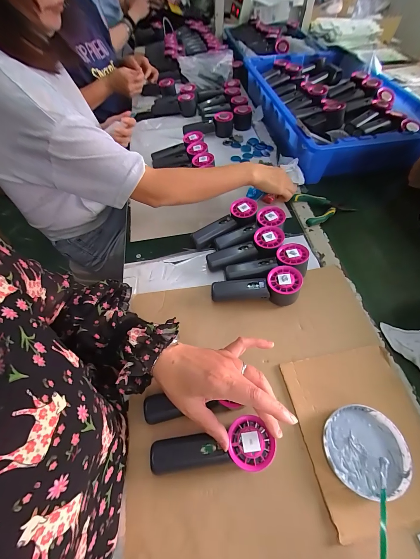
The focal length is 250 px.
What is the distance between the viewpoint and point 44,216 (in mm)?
606

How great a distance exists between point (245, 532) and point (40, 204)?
69.4 centimetres

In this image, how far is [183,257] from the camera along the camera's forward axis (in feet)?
1.754

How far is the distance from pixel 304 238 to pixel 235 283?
212 millimetres

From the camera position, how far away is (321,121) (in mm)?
703

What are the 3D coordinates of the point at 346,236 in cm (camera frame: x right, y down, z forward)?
(45.7, -14.4, 83.8)

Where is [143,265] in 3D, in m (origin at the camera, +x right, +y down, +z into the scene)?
(-0.140, -0.029, 0.527)

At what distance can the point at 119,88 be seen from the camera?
0.871 m

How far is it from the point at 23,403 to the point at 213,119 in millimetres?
859

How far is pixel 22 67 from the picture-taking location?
1.382ft

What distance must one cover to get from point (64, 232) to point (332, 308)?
669 millimetres

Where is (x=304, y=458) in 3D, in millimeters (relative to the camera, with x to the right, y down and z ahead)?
(125, 236, 330)

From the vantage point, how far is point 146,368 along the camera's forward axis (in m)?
0.299

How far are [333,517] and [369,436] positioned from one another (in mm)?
107

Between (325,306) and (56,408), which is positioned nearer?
(56,408)

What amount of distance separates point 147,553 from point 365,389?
348mm

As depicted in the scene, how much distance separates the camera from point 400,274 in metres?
0.821

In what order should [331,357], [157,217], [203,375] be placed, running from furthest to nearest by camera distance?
1. [157,217]
2. [331,357]
3. [203,375]

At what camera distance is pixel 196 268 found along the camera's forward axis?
51.8 cm

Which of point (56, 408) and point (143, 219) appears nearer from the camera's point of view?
point (56, 408)

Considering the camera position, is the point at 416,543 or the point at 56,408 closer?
the point at 56,408

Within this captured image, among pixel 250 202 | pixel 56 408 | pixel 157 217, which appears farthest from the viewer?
pixel 157 217

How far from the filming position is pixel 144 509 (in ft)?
1.004
